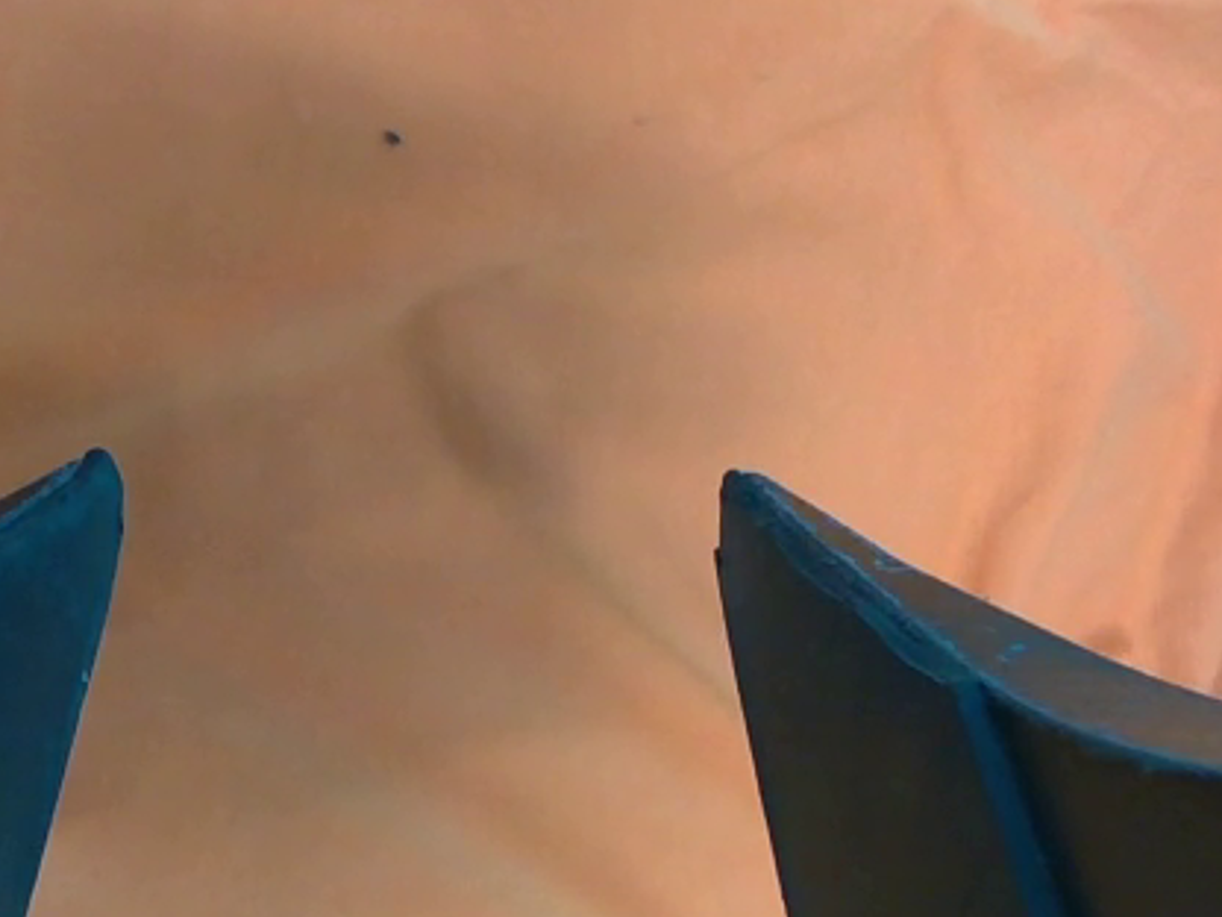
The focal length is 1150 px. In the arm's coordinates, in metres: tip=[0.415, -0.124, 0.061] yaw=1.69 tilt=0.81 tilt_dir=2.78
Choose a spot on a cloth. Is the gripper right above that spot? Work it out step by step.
Cloth: pixel (459, 98)
Spot straight below the gripper: (301, 413)
Offset right in the image ≈ 0.027 m
Offset up in the image ≈ 0.052 m
Image right, in the arm's axes = (cos(yaw), sin(yaw)) = (cos(1.69), sin(1.69)) = (-0.119, 0.993)
Image up, in the arm's axes = (-sin(yaw), cos(yaw)) = (-0.993, -0.119)
Move = offset right * image right + offset up * image up = 0.027 * (-0.119, 0.993) + 0.052 * (-0.993, -0.119) = (-0.055, 0.021) m
Target = tip + move = (0.415, -0.124) + (-0.055, 0.021) = (0.360, -0.103) m
Distance to move = sqrt((-0.055)^2 + 0.021^2) = 0.059 m
Lined up (within 0.02 m)? 0.059 >= 0.02, so no
